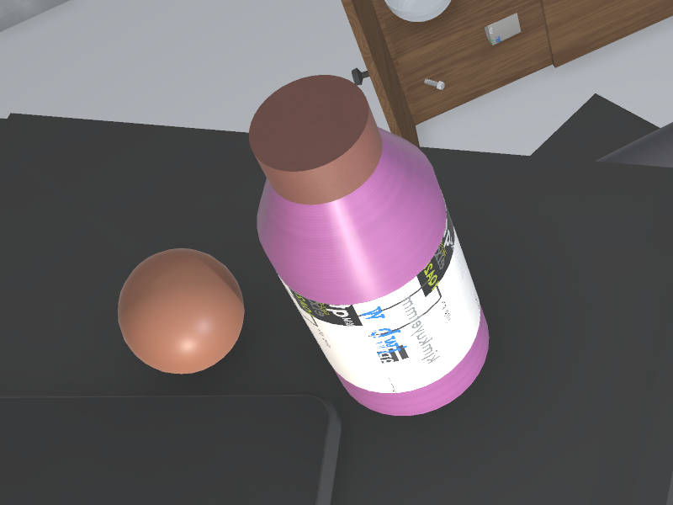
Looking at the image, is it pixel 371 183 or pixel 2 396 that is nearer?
pixel 371 183

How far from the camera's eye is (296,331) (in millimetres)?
374

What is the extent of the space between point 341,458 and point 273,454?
20 mm

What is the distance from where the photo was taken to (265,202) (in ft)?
0.965

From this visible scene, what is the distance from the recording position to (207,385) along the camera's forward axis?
372 millimetres

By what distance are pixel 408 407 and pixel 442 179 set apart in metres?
0.089

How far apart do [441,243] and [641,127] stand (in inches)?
34.53

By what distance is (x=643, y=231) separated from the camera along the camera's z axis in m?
0.358

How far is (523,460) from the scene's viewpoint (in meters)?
0.326

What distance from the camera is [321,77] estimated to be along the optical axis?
0.282 meters

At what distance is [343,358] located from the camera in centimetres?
32.4

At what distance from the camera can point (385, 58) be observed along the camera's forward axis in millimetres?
1983

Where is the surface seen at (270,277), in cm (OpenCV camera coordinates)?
(-2.2, 0.8, 38.9)

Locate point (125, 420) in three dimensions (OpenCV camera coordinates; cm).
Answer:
(-6.6, 5.3, 36.3)

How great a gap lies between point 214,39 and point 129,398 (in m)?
2.312

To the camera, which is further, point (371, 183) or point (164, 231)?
point (164, 231)
